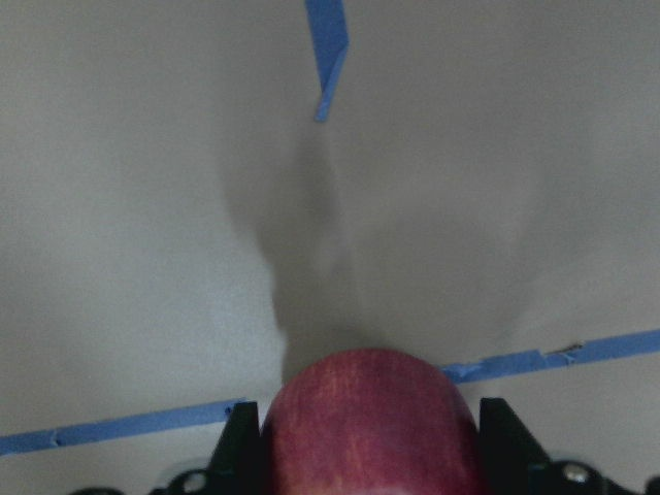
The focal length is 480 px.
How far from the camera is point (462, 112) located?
5.48 inches

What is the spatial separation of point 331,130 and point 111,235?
7.9cm

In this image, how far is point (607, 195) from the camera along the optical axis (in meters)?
0.15

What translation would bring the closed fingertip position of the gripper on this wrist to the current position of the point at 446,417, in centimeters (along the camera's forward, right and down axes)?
(-1.7, 2.2, -0.7)

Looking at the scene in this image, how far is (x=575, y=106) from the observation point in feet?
0.45

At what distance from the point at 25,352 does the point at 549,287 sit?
0.19 m

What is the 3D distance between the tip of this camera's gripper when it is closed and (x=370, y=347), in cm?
2.5

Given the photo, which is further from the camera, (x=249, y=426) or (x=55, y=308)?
(x=55, y=308)

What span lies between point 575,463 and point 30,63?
0.18m

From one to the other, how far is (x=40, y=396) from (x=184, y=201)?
10.3 centimetres

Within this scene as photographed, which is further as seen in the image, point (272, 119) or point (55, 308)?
point (55, 308)

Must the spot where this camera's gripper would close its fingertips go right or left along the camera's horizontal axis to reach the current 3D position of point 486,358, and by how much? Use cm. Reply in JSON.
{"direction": "right", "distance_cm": 4.4}

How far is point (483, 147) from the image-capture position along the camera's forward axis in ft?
0.47

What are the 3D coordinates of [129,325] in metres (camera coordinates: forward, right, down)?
(0.170, -0.072, 0.028)

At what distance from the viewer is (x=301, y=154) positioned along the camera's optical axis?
145mm

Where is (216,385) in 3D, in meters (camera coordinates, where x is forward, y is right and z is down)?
(0.180, -0.044, 0.052)

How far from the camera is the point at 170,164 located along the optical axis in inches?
5.78

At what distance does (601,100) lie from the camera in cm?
13.7

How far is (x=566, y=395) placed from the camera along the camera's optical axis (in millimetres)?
180

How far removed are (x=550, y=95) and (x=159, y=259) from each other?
0.429 feet

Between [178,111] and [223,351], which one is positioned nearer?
[178,111]

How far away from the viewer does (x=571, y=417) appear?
184mm

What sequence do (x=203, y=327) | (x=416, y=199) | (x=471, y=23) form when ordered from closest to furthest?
(x=471, y=23)
(x=416, y=199)
(x=203, y=327)

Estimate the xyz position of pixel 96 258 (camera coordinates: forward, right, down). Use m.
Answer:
(0.160, -0.079, 0.004)

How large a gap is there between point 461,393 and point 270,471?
0.262 feet

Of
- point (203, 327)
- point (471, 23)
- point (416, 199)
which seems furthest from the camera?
point (203, 327)

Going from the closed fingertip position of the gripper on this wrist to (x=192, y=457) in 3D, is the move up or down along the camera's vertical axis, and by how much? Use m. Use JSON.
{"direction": "down", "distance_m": 0.028}
